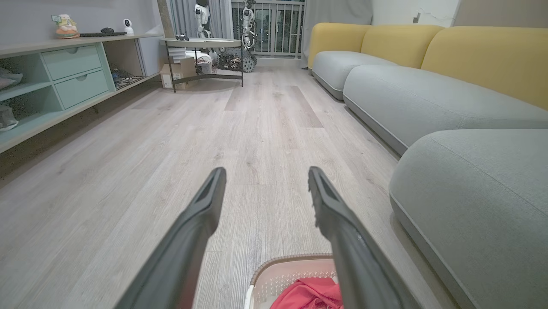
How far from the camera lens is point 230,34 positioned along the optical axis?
3.473 metres

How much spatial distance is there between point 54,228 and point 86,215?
0.097m

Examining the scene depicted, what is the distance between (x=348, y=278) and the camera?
0.198 feet

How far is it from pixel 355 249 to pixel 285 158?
3.388ft

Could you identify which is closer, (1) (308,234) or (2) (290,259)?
(2) (290,259)

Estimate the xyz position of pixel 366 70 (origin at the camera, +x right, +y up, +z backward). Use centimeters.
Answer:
(69.2, 56.1, -152.0)

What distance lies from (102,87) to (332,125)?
1.579 m

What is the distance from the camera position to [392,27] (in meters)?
2.146

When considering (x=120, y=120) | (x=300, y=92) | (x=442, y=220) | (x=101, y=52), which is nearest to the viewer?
(x=442, y=220)

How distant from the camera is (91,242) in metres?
0.639

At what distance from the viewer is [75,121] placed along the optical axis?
1.452m

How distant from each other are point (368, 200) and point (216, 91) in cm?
184.2

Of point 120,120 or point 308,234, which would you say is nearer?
point 308,234

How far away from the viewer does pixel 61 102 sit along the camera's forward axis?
1071mm

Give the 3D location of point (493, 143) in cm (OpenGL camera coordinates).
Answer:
(56.4, 0.9, -50.4)

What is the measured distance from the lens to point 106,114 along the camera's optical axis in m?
1.580

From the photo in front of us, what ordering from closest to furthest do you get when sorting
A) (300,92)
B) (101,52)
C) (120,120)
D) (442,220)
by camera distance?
(442,220) → (101,52) → (120,120) → (300,92)

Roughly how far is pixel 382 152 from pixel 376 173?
239 mm

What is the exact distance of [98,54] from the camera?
1295 millimetres

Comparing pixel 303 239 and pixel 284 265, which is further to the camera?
pixel 303 239

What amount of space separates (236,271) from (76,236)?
21.58 inches

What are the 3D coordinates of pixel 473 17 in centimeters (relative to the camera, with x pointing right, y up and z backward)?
(155.1, 99.8, -150.7)

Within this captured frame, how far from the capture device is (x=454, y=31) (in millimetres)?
1427
